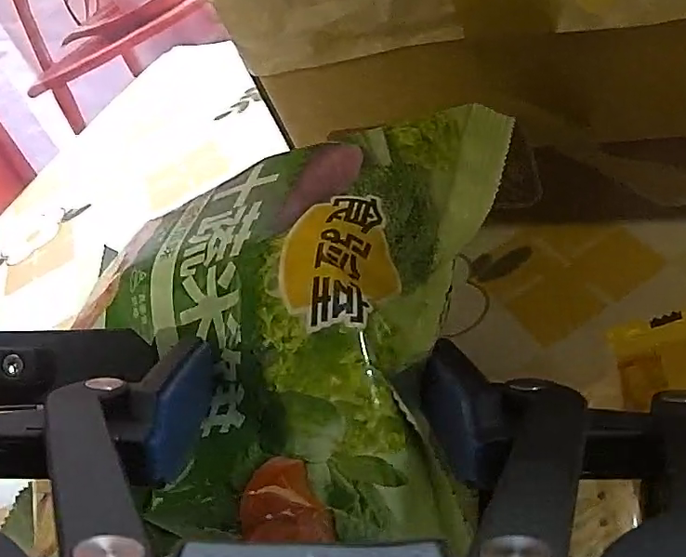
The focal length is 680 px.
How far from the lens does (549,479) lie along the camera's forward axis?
73 mm

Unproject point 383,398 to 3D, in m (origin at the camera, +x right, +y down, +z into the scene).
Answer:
(0.007, 0.020, 0.112)

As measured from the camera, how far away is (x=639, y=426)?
8.8cm

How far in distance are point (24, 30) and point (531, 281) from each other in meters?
0.942

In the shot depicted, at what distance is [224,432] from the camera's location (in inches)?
4.96

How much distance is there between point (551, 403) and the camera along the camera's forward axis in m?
0.091

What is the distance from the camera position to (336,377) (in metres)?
0.116

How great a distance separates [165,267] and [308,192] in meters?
0.036

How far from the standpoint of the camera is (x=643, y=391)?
178 millimetres

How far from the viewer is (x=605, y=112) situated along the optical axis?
0.686 ft

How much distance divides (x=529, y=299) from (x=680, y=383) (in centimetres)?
7.4

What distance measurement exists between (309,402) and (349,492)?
0.017 meters

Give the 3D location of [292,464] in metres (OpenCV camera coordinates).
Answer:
(-0.008, 0.032, 0.115)

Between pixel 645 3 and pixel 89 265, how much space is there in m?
0.322

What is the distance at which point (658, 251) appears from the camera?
0.229 metres

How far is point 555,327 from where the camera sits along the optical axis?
8.95 inches

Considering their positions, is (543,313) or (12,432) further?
(543,313)

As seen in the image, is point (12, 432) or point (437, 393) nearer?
point (12, 432)

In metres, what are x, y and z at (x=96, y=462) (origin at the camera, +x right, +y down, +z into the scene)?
(-0.028, 0.022, 0.075)

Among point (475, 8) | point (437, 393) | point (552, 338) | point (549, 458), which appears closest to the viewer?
point (549, 458)

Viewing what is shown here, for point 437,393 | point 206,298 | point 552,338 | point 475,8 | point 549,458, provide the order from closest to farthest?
point 549,458 → point 437,393 → point 206,298 → point 475,8 → point 552,338

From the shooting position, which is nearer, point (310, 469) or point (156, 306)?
point (310, 469)

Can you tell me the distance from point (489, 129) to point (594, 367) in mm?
113
